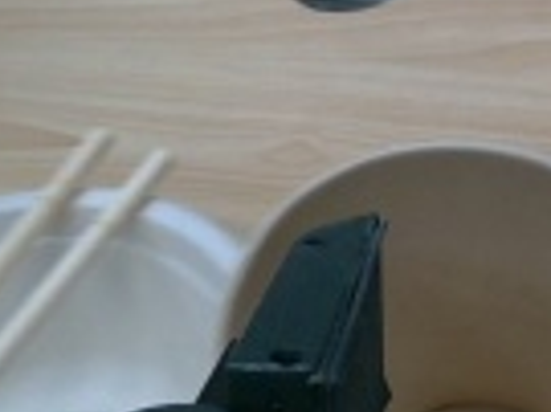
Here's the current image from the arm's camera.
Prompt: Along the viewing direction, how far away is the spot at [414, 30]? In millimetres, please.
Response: 320 mm

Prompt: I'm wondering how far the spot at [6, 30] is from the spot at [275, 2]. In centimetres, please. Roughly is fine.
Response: 11 cm

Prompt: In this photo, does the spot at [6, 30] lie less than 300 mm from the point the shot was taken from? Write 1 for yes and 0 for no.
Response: 0

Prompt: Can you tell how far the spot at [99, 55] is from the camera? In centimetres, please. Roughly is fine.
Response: 35 cm

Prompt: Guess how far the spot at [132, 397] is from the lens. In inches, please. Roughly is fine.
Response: 9 in

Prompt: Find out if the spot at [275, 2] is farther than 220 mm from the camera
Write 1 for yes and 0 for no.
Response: 1

